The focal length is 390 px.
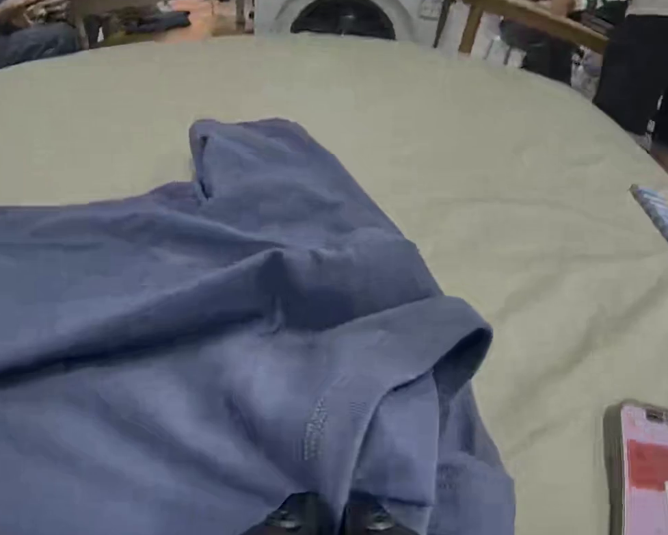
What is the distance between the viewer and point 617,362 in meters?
0.233

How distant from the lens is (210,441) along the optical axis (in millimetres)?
160

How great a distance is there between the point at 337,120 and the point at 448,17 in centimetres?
100.4

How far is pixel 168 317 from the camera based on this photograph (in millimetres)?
195

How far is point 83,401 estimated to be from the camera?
0.556 ft

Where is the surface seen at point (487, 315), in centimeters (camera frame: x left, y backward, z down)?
(-10.4, -24.9, 3.0)

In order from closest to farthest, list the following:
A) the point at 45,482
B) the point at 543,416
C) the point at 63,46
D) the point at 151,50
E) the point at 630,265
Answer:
the point at 45,482, the point at 543,416, the point at 630,265, the point at 151,50, the point at 63,46

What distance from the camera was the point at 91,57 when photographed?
0.728 metres

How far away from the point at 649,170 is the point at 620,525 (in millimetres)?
653

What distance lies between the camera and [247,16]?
52.65 inches

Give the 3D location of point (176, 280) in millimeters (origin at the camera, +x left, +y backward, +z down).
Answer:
(97, -228, 6)

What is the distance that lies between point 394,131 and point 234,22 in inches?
62.90

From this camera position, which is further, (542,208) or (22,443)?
(542,208)

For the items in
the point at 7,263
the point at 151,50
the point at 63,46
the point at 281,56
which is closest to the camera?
the point at 7,263

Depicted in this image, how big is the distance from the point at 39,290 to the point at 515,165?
1.554ft

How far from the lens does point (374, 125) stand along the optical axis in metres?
0.436

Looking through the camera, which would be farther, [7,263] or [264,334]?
[7,263]

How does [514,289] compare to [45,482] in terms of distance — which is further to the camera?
[514,289]

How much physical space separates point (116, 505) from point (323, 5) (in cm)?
136.0

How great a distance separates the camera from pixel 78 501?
13.4cm

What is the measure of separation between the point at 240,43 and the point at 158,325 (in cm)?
74.4

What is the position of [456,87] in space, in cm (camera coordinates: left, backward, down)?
(-20.2, -59.6, -30.6)

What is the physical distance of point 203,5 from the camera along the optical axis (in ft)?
5.878
